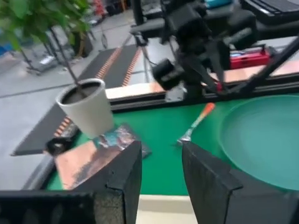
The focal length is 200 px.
how far away is the pale fork located at (193, 126) from the camera in this shot
Report lengths in centimetres. -> Looking through the camera, the pale fork located at (193, 126) is about 53.0 centimetres away.
From where this photo was taken, how far away is the spot at pixel (33, 127)? Report lengths in centimetres. -> Measured from the camera, the spot at pixel (33, 127) is 267.6 centimetres away.
Compute the depth of the spot at pixel (245, 72) in camera coordinates. Report lengths in centimetres. -> The distance between the lens and the spot at pixel (245, 72) is 67.4 centimetres.
